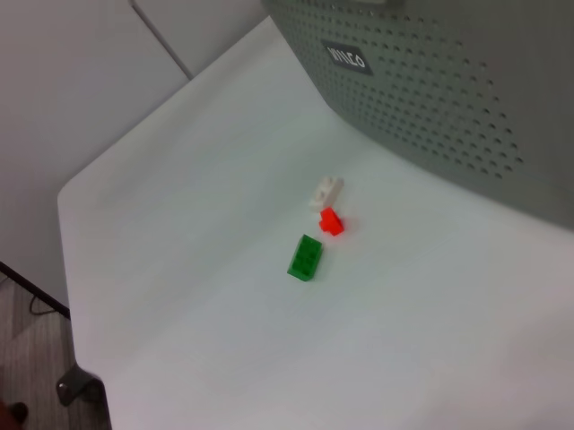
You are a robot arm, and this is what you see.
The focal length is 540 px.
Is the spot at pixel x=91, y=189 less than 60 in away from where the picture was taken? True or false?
true
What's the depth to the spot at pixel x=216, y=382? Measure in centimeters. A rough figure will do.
38 cm
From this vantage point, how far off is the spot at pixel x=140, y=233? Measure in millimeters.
575 mm
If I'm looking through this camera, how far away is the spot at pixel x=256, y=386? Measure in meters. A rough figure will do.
0.36 m
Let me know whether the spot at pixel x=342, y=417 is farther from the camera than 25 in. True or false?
false
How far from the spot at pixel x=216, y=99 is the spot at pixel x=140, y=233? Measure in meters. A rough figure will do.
0.22 m
